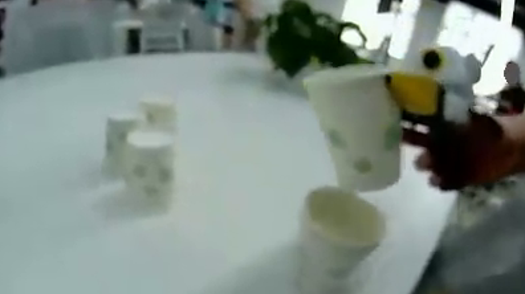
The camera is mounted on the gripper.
- Whats the length of the white paper cup at <149, 174>
- 79mm.
- Which lies at a shorter distance from the camera: the white paper cup at <149, 174> or the leafy green plant at <304, 35>?
- The white paper cup.
